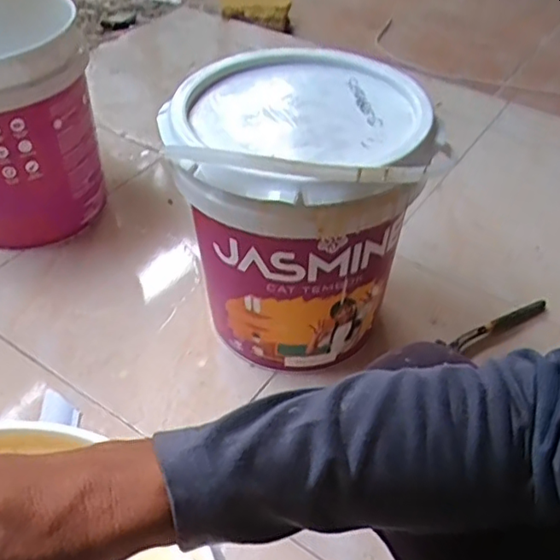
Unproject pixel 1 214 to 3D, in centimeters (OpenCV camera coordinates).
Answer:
(-44.8, -10.5, 96.1)

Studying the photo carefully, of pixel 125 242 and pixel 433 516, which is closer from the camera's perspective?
pixel 433 516

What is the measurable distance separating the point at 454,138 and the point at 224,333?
0.946 meters

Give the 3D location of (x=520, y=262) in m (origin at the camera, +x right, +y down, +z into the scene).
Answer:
(0.353, -0.026, 0.879)

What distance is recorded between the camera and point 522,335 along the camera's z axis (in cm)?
86.3

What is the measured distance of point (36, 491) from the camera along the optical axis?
0.218m

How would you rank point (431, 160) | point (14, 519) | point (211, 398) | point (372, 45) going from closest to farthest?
point (14, 519), point (431, 160), point (211, 398), point (372, 45)

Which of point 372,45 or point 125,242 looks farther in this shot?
point 372,45

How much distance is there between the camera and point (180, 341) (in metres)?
0.859

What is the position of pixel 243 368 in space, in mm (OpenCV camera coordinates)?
(-51, 123, 835)

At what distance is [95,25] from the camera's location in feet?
5.710

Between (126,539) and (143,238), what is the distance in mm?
871

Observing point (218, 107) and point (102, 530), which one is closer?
point (102, 530)

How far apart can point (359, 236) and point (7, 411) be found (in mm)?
522

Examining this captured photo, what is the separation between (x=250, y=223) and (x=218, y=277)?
16.5 centimetres

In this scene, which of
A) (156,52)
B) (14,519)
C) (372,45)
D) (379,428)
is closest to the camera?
(14,519)

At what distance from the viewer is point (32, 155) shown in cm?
91.4

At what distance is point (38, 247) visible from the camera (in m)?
1.025

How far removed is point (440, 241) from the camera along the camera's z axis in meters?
1.059

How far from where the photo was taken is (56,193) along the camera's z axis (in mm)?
974

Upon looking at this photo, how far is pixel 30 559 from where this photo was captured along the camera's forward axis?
0.203 meters

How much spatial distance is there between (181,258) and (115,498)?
0.818 metres

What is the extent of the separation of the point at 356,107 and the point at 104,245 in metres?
0.530
